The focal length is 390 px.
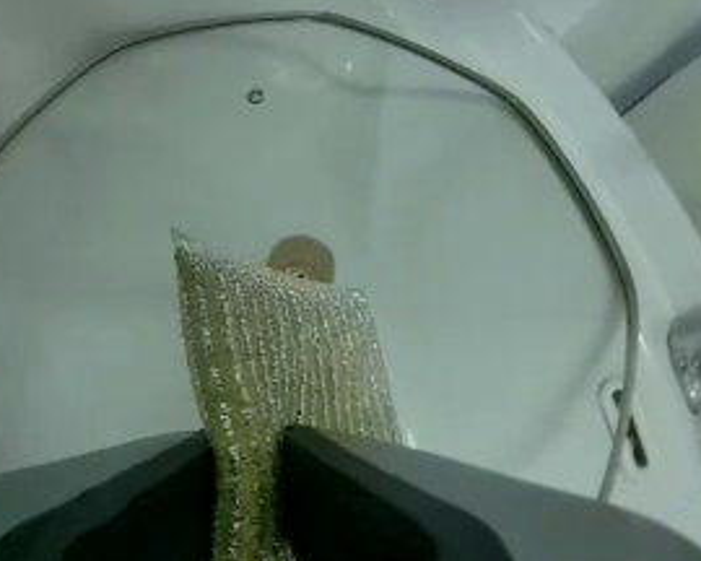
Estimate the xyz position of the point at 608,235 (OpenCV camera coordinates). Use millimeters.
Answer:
(136, -21, 197)

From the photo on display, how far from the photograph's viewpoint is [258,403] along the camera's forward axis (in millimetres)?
105

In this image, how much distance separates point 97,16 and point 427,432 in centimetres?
30.4

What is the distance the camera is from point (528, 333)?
21.5cm

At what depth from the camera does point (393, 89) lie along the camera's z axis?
0.772ft

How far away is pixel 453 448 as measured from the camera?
0.758 feet

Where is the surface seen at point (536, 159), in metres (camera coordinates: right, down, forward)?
(0.107, -0.065, 0.216)

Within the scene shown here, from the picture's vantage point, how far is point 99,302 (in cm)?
15.5

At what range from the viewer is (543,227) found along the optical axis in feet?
0.700

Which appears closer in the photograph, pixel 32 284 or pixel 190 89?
pixel 32 284

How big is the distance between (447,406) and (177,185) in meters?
0.197

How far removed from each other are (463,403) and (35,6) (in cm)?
32.5

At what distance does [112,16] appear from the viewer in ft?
0.511

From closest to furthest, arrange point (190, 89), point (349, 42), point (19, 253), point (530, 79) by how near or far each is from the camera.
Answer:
point (19, 253), point (190, 89), point (349, 42), point (530, 79)

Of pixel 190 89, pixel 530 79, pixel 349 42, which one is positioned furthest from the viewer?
pixel 530 79

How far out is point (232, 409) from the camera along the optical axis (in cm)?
10.2

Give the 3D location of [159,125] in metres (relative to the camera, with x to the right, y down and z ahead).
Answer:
(-0.098, -0.081, 0.177)

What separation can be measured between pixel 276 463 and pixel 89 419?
3.97 inches

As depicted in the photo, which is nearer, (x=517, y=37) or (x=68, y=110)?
(x=68, y=110)

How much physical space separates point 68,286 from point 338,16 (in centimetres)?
21.2

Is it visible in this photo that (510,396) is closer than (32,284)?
No

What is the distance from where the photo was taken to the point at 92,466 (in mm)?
71

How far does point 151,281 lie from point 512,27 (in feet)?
1.139
